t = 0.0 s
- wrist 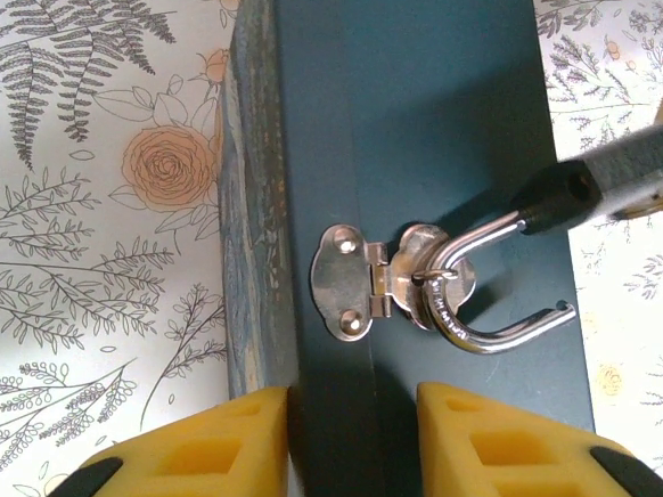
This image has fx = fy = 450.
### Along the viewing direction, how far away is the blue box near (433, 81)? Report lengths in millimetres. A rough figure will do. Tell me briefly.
It's about 104 mm away.

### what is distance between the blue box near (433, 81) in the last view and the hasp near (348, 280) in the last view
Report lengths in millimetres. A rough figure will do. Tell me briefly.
I'd say 53 mm.

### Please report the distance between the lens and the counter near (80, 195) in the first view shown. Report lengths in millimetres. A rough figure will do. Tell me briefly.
Close to 193 mm.

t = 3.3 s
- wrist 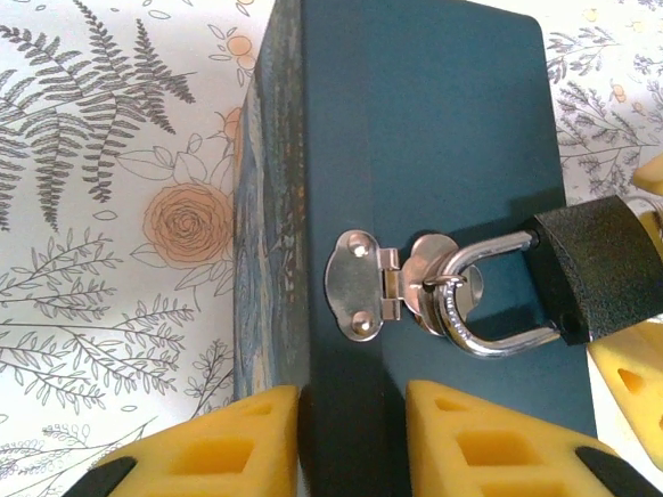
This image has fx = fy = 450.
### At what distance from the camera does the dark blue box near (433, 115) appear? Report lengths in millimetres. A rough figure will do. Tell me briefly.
Approximately 108 mm.

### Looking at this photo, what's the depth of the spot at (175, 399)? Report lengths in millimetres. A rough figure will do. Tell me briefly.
It's 196 mm away.

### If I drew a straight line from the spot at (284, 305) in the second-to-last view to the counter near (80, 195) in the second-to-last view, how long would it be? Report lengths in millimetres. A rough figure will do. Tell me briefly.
About 146 mm.

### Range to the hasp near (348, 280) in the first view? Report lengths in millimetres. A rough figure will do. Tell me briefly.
86 mm, roughly.

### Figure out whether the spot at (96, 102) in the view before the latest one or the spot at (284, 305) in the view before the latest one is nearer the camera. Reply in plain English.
The spot at (284, 305) in the view before the latest one, by the look of it.

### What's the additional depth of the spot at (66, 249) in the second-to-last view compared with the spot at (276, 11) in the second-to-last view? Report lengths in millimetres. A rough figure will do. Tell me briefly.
98 mm behind.

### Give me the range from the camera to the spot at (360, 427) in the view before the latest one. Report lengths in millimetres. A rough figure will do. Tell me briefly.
Approximately 83 mm.

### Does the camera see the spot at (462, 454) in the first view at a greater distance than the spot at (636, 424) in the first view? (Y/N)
N

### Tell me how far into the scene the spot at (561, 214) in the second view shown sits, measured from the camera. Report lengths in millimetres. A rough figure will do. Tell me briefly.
It's about 101 mm away.

